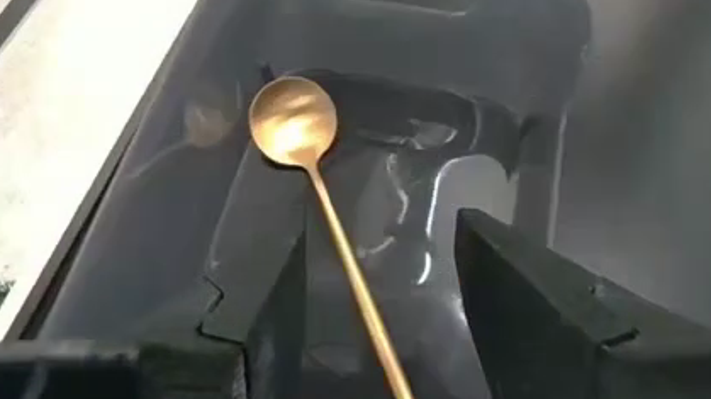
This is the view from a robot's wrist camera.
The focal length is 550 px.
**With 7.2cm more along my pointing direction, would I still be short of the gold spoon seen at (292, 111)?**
Yes.

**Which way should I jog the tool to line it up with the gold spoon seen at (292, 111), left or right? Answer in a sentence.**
Compared with the jaws, the gold spoon seen at (292, 111) is off to the left.

